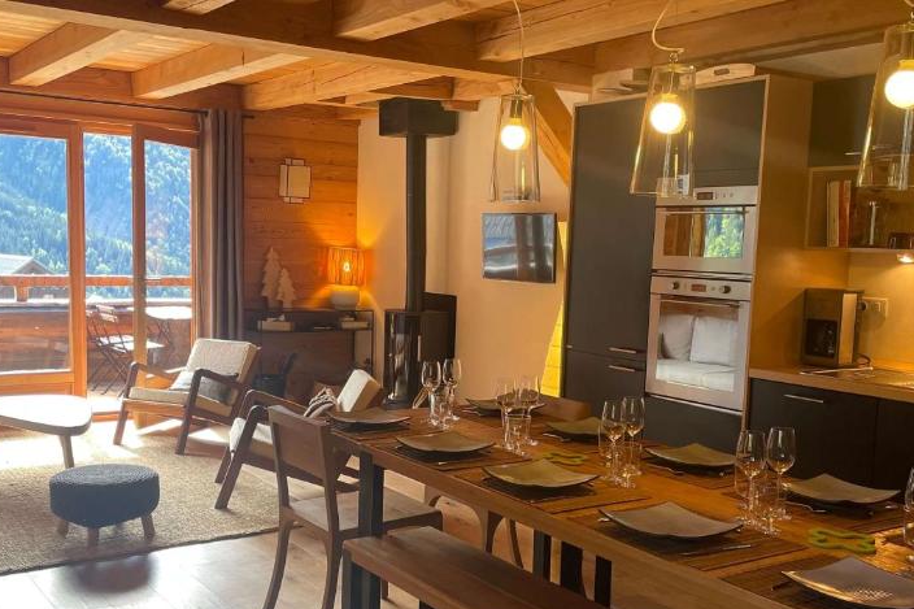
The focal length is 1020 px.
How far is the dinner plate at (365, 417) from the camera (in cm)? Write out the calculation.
Edges: (331, 417), (408, 417)
True span ≈ 26.3 cm
Apparent span = 408 − 331 = 77 px
Depth = focal length × true span / apparent span = 1020 × 26.3 / 77 = 348.4 cm
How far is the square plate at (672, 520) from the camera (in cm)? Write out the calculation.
Edges: (603, 512), (740, 527)
True span ≈ 31.2 cm
Apparent span = √((740 − 603)² + (527 − 512)²) = 138 px
Depth = focal length × true span / apparent span = 1020 × 31.2 / 138 = 230.6 cm
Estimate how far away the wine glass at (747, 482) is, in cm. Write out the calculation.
Edges: (750, 429), (750, 523)
True span ≈ 22.6 cm
Apparent span = 523 − 429 = 94 px
Depth = focal length × true span / apparent span = 1020 × 22.6 / 94 = 245.2 cm
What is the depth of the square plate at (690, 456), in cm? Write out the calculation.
Edges: (645, 451), (735, 460)
True span ≈ 26.4 cm
Apparent span = √((735 − 645)² + (460 − 451)²) = 90 px
Depth = focal length × true span / apparent span = 1020 × 26.4 / 90 = 299.2 cm
